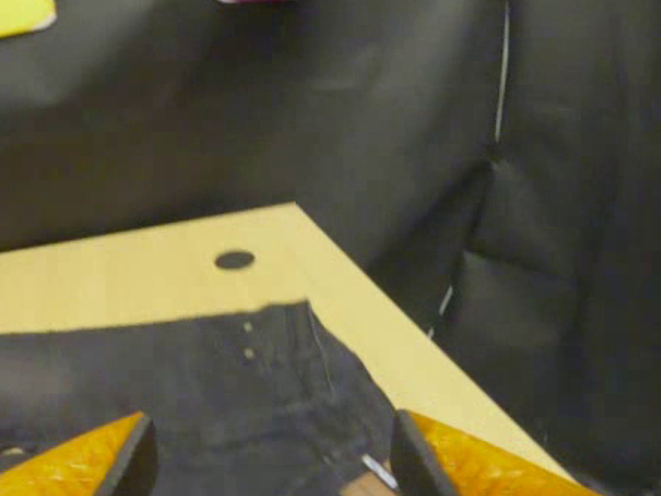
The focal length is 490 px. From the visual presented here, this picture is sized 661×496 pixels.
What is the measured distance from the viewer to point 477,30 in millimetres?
740

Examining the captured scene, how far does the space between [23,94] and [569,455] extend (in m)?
1.28

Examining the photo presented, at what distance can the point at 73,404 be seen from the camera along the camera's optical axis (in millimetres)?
346

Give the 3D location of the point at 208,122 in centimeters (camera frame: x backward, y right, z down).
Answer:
(-65.4, -17.5, -20.8)

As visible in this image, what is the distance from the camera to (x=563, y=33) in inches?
26.31

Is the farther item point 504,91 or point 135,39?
point 504,91

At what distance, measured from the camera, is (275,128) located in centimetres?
70.9

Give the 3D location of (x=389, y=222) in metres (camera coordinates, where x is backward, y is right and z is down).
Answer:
(-0.851, 0.108, -0.052)

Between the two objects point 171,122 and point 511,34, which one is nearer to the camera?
point 171,122

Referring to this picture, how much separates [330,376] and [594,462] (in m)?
0.87

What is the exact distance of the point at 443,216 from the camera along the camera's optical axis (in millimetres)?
907

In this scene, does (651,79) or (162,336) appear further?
(651,79)

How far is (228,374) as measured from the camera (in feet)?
1.27

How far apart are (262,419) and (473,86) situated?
2.380 feet

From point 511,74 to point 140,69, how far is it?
64.0 centimetres

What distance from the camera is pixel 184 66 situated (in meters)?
0.59

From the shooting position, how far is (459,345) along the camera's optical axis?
41.56 inches
